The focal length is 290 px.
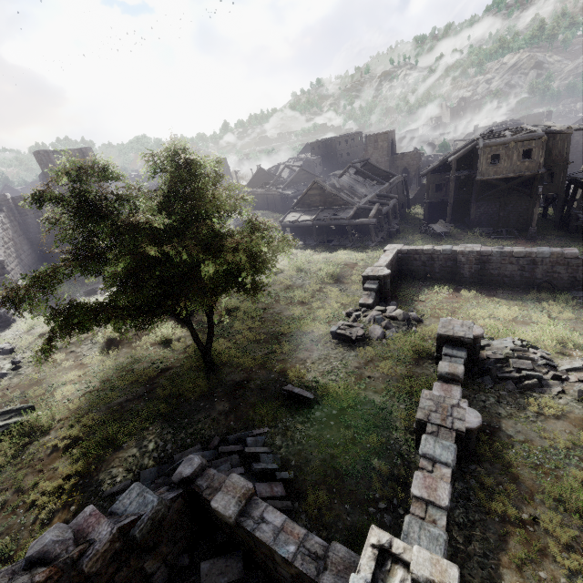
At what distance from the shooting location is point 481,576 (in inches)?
246

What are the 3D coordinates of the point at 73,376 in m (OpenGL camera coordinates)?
(-10.97, -4.28, -14.66)

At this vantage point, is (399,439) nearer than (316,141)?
Yes

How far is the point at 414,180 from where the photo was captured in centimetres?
5772

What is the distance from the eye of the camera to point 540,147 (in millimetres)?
25469

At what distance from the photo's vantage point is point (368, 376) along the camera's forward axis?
12.7 meters

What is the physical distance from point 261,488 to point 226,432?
282 centimetres

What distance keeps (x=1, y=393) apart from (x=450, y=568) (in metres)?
18.6

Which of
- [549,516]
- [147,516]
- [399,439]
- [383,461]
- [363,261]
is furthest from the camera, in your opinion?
[363,261]

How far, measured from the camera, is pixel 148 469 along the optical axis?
908 cm

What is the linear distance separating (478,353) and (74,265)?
15587 mm

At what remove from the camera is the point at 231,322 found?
18.2m

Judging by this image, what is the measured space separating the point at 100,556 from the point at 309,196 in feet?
108

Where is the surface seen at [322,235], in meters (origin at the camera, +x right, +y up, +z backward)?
(3.67, 6.54, -34.03)

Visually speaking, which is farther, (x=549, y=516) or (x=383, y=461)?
(x=383, y=461)

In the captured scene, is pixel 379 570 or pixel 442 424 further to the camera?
pixel 442 424

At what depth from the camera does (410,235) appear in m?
32.0

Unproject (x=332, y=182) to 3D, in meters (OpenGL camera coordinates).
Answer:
(4.63, 12.44, -33.31)

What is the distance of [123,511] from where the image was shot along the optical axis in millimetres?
5754

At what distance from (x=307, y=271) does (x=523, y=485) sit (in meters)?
18.2

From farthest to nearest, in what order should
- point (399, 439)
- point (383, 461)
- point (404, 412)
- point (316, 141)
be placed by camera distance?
point (316, 141) → point (404, 412) → point (399, 439) → point (383, 461)

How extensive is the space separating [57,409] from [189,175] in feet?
37.8

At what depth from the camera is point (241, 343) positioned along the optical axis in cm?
1585
